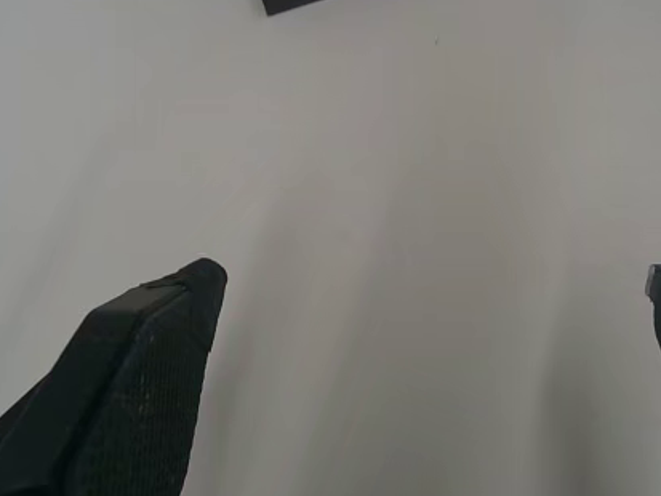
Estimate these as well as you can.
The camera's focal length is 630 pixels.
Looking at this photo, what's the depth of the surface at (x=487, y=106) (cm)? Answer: Depth: 17.5cm.
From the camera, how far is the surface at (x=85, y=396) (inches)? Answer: It's 2.6in away.
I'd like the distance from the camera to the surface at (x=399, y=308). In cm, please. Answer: It's roughly 15.3cm from the lens.
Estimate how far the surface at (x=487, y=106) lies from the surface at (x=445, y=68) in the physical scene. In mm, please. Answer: About 19mm apart.
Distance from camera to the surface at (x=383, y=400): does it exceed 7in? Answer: no
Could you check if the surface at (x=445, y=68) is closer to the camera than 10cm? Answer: no
